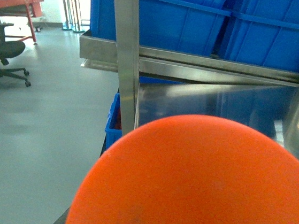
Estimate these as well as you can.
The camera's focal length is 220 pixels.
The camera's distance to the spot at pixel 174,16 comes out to 28.7 inches.
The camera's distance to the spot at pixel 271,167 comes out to 2.6 inches.
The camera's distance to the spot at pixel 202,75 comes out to 28.3 inches.
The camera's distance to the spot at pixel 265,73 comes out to 29.7 inches.
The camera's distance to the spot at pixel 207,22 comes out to 29.2 inches.
